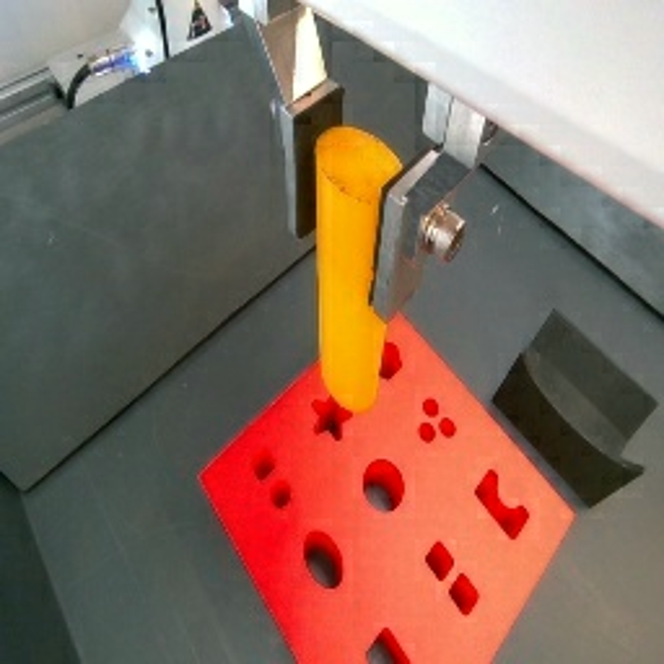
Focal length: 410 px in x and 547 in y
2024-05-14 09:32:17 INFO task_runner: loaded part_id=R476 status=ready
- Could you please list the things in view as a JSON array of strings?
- ["gripper fingers", "yellow-orange cylinder", "red board with shaped holes", "dark block with a curved side", "grey surface", "dark grey panels", "white equipment", "cable"]
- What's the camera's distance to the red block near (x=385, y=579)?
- Around 31.5 centimetres.
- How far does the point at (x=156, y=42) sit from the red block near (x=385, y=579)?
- Around 65.0 centimetres.
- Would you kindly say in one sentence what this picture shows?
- The picture shows a robotic gripper holding a yellow-orange cylinder over a red board with holes of different shapes.
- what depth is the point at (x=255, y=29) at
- Around 12.2 centimetres.
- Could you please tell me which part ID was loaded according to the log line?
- The loaded part ID is R476.
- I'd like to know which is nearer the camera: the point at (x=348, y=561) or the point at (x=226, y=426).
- The point at (x=348, y=561).
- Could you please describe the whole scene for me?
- A gripper with two metal fingers is holding a yellow-orange cylinder upright above a red board with cut-out holes of various shapes. To the right of the board, a dark block with a curved side rests on the grey surface. Dark grey panels stand around the area, and part of some white equipment with a cable is visible at the top left.
